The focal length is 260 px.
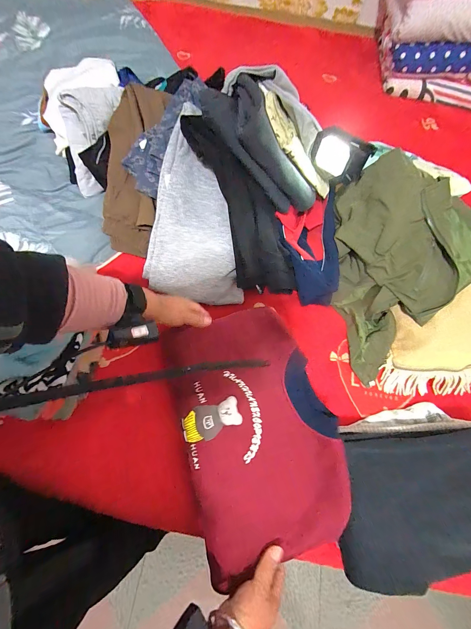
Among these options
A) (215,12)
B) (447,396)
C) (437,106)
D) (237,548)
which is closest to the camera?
(237,548)

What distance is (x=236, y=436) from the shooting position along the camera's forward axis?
42.2 centimetres

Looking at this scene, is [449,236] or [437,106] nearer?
[449,236]

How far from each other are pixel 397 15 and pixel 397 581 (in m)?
1.62

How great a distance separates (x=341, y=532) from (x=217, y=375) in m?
0.29

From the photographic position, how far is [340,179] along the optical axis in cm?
54.6

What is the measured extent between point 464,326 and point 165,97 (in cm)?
86.4

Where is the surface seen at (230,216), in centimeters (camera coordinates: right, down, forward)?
(-1.0, -21.1, 56.5)

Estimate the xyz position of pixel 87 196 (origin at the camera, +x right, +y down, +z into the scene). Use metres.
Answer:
(-0.388, -0.310, 0.689)

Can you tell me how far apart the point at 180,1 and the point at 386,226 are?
1.62 m

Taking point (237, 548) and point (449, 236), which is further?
point (449, 236)

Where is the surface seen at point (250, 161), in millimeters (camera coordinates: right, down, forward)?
(30, -308, 526)

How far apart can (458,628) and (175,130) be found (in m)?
1.66

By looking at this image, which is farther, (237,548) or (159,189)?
(159,189)

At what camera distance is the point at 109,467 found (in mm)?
470

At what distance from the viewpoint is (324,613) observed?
85.7 centimetres

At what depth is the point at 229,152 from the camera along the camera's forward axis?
535 millimetres

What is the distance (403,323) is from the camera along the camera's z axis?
1.845 feet

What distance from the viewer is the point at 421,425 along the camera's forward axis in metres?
0.48

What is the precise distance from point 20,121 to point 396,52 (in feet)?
4.21

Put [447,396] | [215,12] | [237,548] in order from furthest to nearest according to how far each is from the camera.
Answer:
[215,12] > [447,396] > [237,548]

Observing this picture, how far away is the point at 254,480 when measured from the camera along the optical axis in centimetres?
39.9

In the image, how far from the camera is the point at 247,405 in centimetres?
44.1
